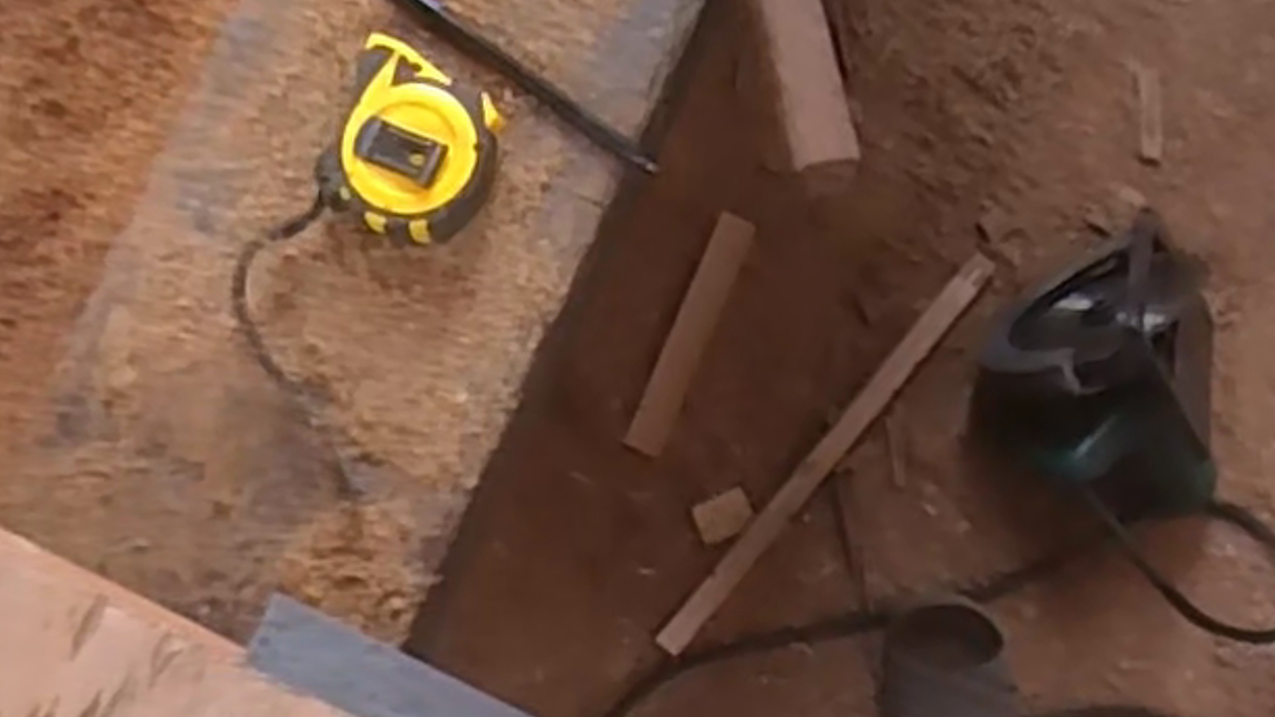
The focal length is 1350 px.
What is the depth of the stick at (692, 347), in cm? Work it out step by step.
Opposite edges: (740, 217), (640, 452)
Actual size ≈ 22.6 cm
Size in the image = sqrt((740 - 640)^2 + (452 - 217)^2) = 255 px
Depth = focal length * actual size / size in the image = 1350 * 22.6 / 255 = 119.6 cm
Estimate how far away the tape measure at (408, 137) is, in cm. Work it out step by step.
Opposite edges: (443, 70), (378, 234)
Actual size ≈ 7.2 cm
Size in the image = sqrt((443 - 378)^2 + (234 - 70)^2) = 176 px
Depth = focal length * actual size / size in the image = 1350 * 7.2 / 176 = 55.2 cm
